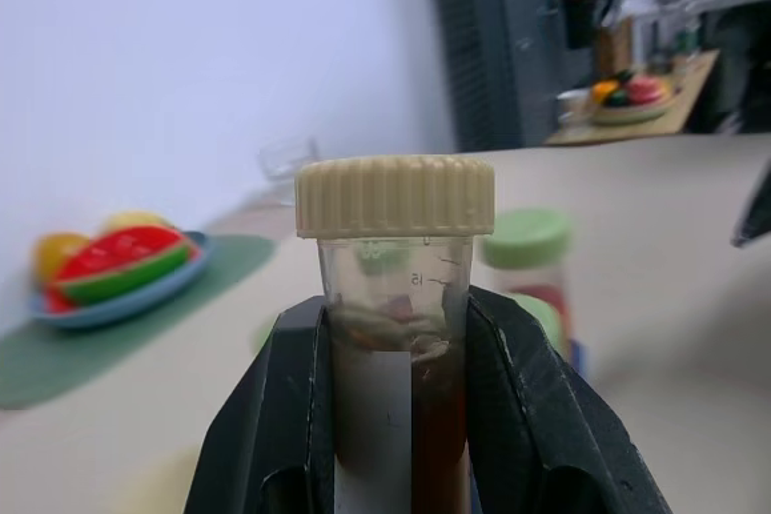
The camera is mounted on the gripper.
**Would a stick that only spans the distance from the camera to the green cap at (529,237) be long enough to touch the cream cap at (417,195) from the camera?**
yes

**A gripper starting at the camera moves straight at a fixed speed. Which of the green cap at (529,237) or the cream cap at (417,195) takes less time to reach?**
the cream cap

